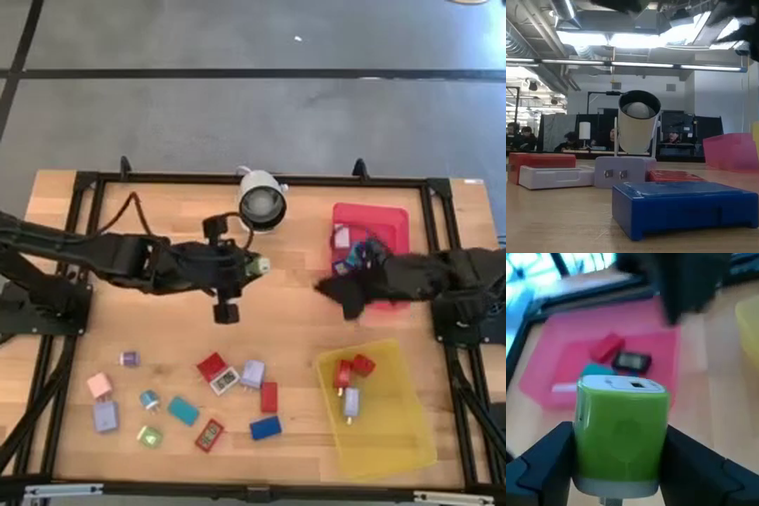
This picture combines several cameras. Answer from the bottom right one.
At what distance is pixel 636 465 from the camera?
88mm

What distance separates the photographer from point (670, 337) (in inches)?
20.40

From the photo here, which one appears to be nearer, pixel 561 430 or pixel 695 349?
pixel 561 430

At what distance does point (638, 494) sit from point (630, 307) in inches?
17.45

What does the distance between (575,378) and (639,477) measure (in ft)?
1.446

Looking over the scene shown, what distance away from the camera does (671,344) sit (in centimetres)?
50.8

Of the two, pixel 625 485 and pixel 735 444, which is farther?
pixel 735 444

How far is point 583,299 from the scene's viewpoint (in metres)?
0.658

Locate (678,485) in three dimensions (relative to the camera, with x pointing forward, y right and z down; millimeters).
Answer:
(82, 13, 30)

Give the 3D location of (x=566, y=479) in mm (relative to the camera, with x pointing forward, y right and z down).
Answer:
(83, -20, 31)

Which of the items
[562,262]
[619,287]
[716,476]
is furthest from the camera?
[562,262]

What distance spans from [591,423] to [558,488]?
0.021 meters

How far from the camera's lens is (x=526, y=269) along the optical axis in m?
2.835

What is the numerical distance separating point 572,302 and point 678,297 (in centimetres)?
48.7

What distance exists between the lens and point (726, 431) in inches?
15.41

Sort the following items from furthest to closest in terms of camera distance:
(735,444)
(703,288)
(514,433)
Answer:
1. (514,433)
2. (735,444)
3. (703,288)

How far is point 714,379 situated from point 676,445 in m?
0.375

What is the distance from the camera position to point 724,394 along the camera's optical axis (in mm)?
427

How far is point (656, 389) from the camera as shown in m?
0.093

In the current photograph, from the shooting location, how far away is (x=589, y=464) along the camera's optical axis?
0.086 meters

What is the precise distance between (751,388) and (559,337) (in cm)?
35.7

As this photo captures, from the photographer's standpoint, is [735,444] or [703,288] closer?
[703,288]

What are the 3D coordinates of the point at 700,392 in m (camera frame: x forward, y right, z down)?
(0.437, 0.098, 0.020)
